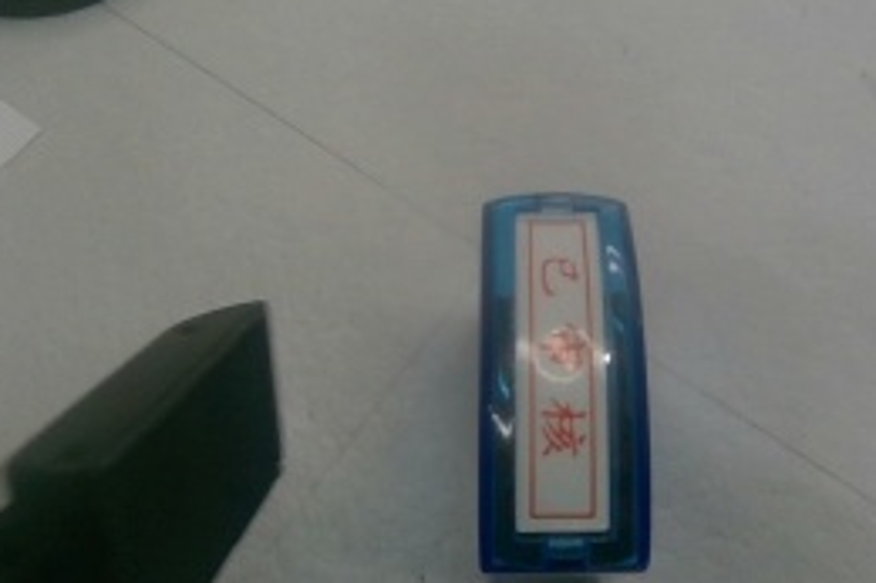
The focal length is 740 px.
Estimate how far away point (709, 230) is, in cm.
15.5
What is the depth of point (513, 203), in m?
0.10
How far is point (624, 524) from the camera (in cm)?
8.1
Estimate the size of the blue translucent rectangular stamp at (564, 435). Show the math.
Actual span: about 4.6 cm
Edge pixels: (564, 193), (564, 571)
Span in the image = 571 - 193 = 378 px
